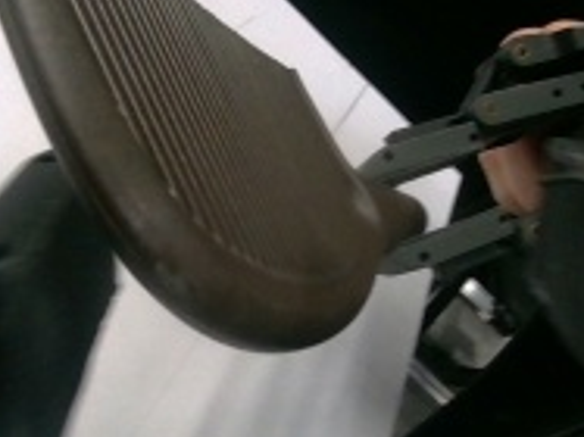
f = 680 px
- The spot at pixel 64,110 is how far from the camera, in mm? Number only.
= 65
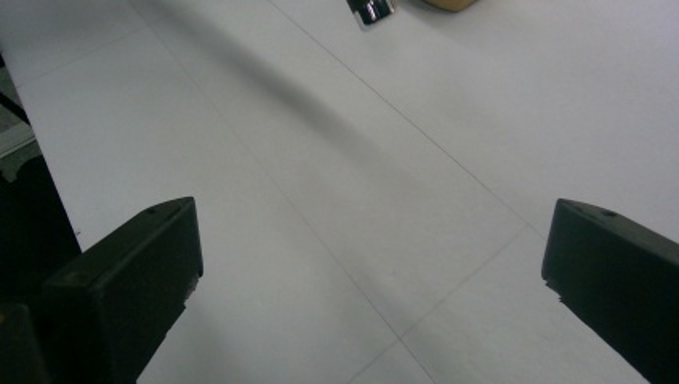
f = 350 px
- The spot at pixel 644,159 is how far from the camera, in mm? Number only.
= 201
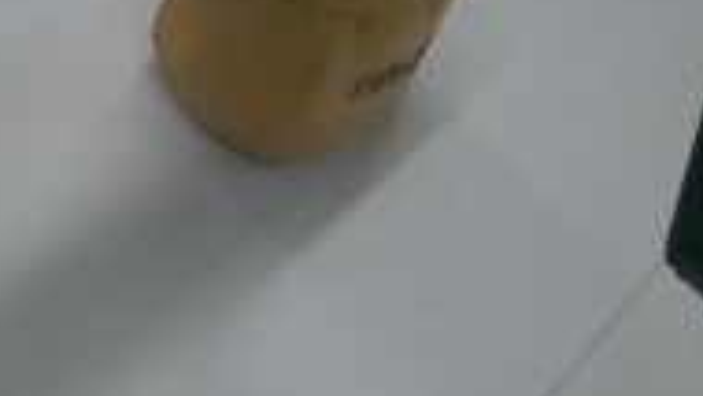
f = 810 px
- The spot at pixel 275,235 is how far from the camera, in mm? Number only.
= 224
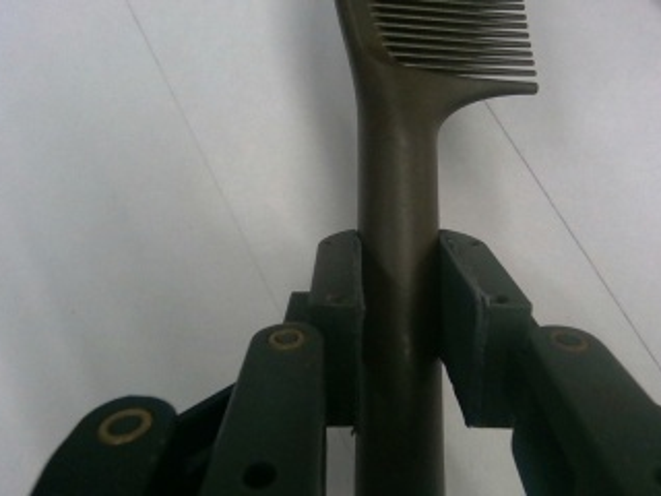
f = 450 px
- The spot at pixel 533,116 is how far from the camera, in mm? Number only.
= 147
